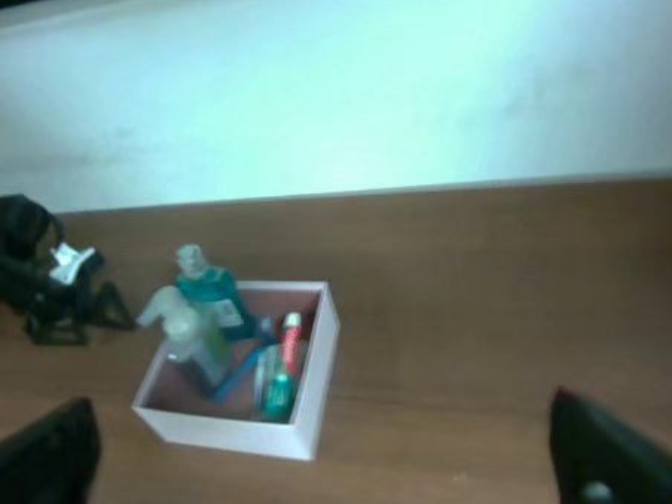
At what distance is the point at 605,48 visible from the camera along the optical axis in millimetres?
642

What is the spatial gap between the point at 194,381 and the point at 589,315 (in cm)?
50.3

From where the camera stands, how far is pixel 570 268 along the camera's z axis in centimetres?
67.4

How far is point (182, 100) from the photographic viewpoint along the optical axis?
0.775 m

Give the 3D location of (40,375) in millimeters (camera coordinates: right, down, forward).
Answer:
(-445, 186, 697)

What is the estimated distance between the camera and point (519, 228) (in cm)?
74.0

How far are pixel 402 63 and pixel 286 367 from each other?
45.0 cm

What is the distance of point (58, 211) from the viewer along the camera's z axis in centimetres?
100.2

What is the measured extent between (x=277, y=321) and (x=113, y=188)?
493 mm

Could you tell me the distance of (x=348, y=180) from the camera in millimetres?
851

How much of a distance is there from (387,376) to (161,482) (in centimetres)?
29.8

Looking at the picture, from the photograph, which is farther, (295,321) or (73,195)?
(73,195)

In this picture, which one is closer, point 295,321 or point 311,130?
point 295,321

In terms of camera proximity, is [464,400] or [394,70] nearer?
[464,400]

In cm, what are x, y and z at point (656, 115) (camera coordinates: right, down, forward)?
(44.9, -19.2, 70.0)

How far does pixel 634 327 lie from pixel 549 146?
299mm

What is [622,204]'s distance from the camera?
737 millimetres

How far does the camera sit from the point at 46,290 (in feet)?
1.934

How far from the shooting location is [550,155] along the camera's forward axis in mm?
766

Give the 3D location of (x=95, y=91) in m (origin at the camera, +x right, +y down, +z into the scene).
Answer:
(-0.403, -0.270, 0.779)

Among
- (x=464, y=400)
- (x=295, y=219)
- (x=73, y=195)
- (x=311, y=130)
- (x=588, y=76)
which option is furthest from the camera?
(x=73, y=195)

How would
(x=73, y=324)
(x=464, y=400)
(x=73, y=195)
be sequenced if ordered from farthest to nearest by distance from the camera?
(x=73, y=195)
(x=73, y=324)
(x=464, y=400)

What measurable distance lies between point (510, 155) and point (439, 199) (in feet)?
0.422
